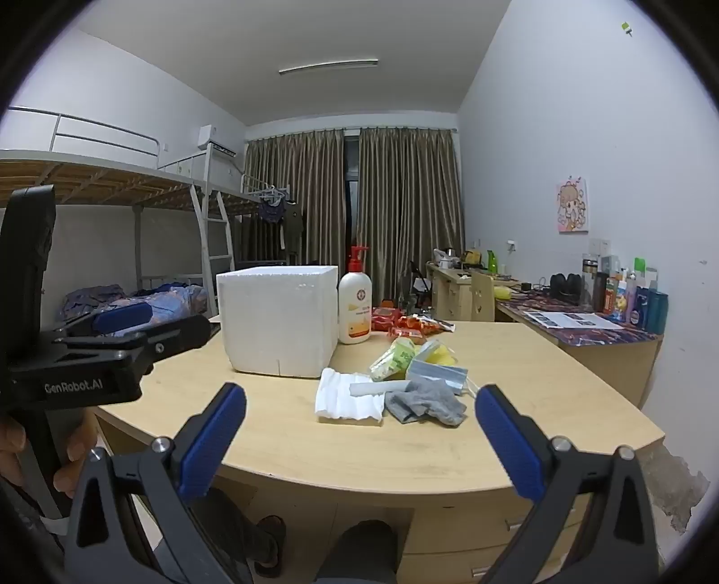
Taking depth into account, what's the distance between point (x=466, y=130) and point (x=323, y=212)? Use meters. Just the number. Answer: 2.337
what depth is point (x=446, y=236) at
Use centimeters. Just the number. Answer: 364.1
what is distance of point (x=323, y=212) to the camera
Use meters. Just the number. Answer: 3.790
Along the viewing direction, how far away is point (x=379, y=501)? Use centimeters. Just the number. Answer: 19.7
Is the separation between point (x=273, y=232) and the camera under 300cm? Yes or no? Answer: No
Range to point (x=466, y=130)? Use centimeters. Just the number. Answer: 292.3
